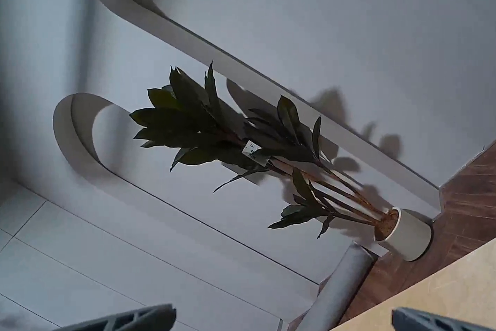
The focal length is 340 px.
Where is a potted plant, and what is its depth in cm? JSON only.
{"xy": [187, 119], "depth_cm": 145.4}
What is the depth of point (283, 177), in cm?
189.1
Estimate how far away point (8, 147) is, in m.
2.273
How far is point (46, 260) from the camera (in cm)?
231.0
